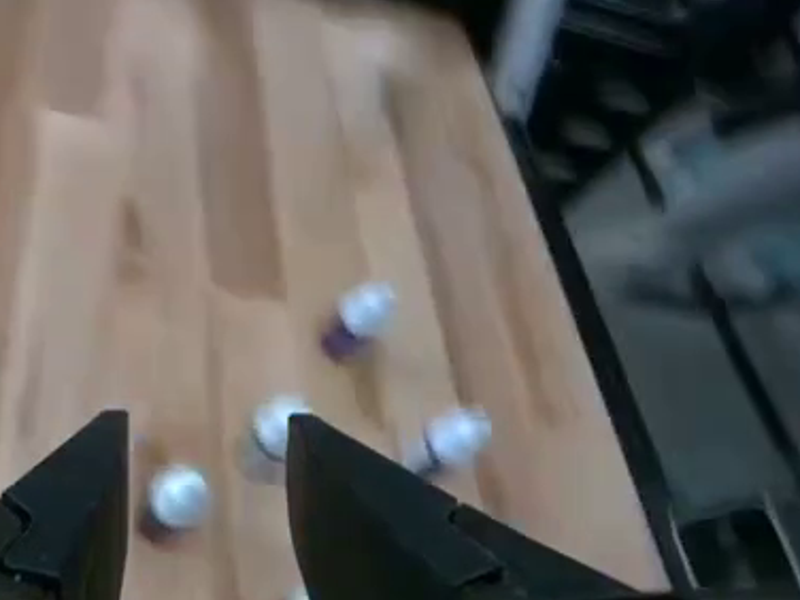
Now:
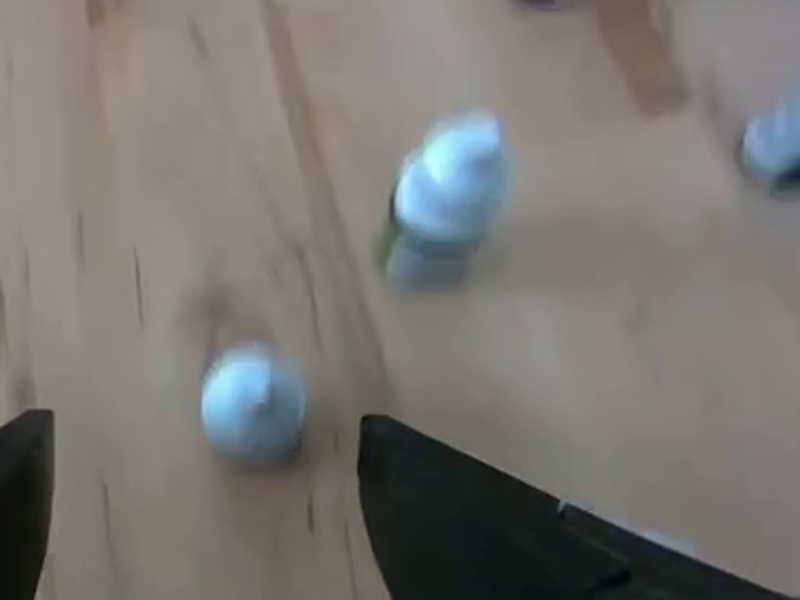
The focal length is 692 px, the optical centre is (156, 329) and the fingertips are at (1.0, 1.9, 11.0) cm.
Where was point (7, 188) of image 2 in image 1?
[50, 350]
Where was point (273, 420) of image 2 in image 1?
[198, 505]
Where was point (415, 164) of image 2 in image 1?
[267, 411]
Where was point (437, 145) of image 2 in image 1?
[278, 405]
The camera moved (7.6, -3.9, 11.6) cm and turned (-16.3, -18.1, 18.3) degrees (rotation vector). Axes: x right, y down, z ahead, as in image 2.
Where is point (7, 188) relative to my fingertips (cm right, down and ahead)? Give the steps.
Match in image 1: (50, 350)
Lens distortion: small
Corrected for the turn = (50, 350) rotated by (16.3, 18.1, -18.3) degrees = (248, 149)
Parallax in x = 248 − 7 = 241 px
Pixels from centre = 248 − 156 = 92 px
Depth = (focal length × move right − pixels from centre × move ahead) / parallax = (692 × 7.6 − 92 × 11.6) / 241 = (5259.2 − 1067.2) / 241 = 4192 / 241 = 17.4 cm
Right of the camera = (x − centre x) × depth / focal length = (7 − 156) × 17.4 / 692 = -3.7 cm
Down from the camera = (y − centre y) × depth / focal length = (188 − 329) × 17.4 / 692 = -3.5 cm
Offset = (right, down, depth) − fingertips = (-3.7, -3.5, 17.4) − (1.0, 1.9, 11.0) = (-4.7, -5.4, 6.4) cm
Would closing now pinch that exact spot? no
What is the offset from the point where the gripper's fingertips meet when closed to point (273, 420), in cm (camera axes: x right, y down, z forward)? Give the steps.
Match in image 1: (198, 505)
Lens distortion: small
Corrected for the turn = (198, 505) rotated by (16.3, 18.1, -18.3) degrees = (448, 252)
Parallax in x = 448 − 273 = 175 px
Pixels from centre = 448 − 156 = 292 px
Depth = (focal length × move right − pixels from centre × move ahead) / parallax = (692 × 7.6 − 292 × 11.6) / 175 = (5259.2 − 3387.2) / 175 = 1872 / 175 = 10.7 cm
Right of the camera = (x − centre x) × depth / focal length = (273 − 156) × 10.7 / 692 = 1.8 cm
Down from the camera = (y − centre y) × depth / focal length = (420 − 329) × 10.7 / 692 = 1.4 cm
Offset = (right, down, depth) − fingertips = (1.8, 1.4, 10.7) − (1.0, 1.9, 11.0) = (0.8, -0.5, -0.3) cm
Would closing now pinch that exact spot? yes
